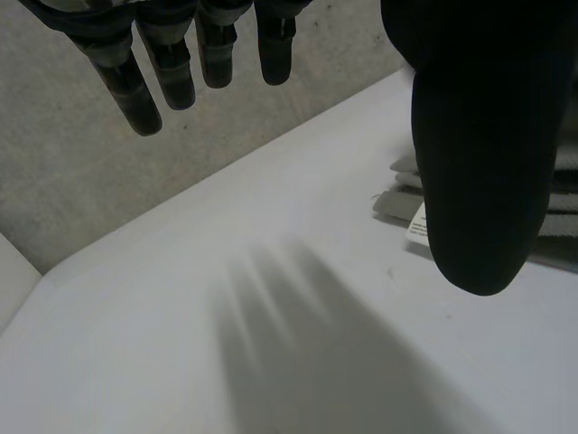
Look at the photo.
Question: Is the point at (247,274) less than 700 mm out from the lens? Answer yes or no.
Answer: Yes

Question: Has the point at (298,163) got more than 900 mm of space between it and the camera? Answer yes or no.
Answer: No

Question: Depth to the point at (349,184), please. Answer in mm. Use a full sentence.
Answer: The estimated depth of the point at (349,184) from the camera is 359 mm.

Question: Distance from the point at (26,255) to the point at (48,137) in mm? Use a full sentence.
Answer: The point at (48,137) and the point at (26,255) sit about 215 mm from each other.

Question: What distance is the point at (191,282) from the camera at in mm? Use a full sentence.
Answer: The range from the camera to the point at (191,282) is 339 mm.

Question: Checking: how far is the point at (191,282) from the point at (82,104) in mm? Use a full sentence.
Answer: Measured in 3D, the distance from the point at (191,282) to the point at (82,104) is 434 mm.

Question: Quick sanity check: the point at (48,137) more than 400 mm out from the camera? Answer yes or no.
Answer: Yes

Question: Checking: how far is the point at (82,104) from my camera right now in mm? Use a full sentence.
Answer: The distance from the camera to the point at (82,104) is 586 mm.

